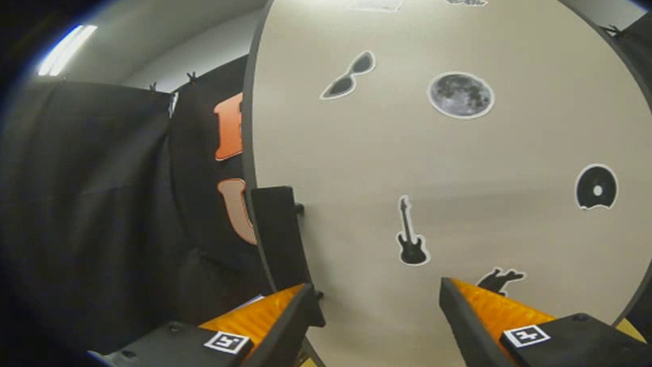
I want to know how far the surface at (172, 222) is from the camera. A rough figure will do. 102 cm
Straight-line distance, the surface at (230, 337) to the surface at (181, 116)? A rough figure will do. 132 cm
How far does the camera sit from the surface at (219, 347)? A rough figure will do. 7 cm
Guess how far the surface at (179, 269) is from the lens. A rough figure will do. 97 cm
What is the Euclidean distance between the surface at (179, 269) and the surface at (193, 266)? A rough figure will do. 7 cm
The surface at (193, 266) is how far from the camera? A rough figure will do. 100 cm
